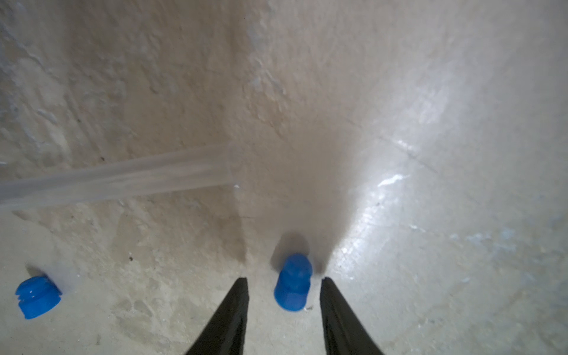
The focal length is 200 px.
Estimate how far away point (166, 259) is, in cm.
11.3
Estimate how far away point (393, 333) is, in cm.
11.2
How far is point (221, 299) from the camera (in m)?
0.120
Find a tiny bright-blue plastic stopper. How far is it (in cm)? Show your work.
Pixel: (293, 283)
Opposite edges: (278, 278), (310, 285)
Apparent size = √((310 - 278)² + (285 - 278)²) = 33 px
Actual size ≈ 1.5 cm
Distance from the camera = focal length · actual size / apparent size = 200 · 1.5 / 33 = 9.1 cm
